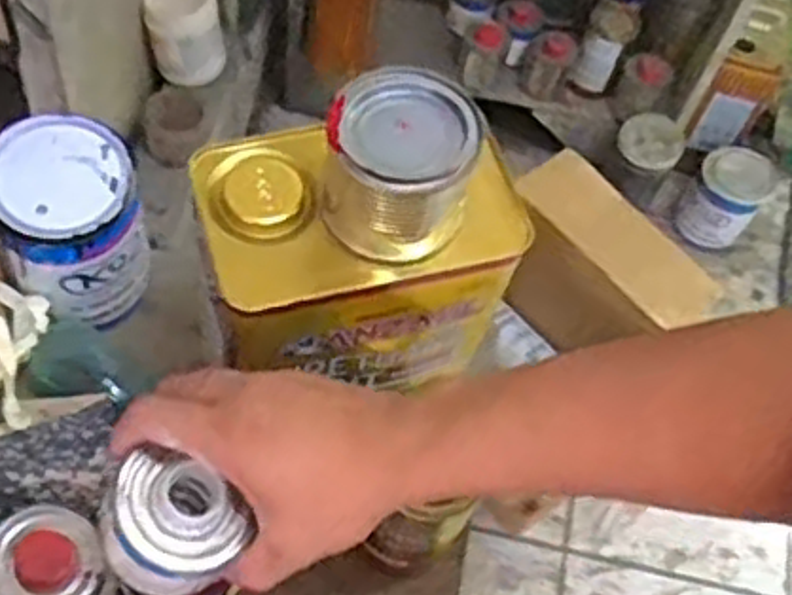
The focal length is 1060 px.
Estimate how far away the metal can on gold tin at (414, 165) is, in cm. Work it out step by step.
Edge pixels: (403, 67), (403, 264)
Physical span: about 9.8 cm
Apparent span = 264 - 67 = 197 px
Depth = focal length * physical span / apparent span = 1060 * 9.8 / 197 = 52.7 cm
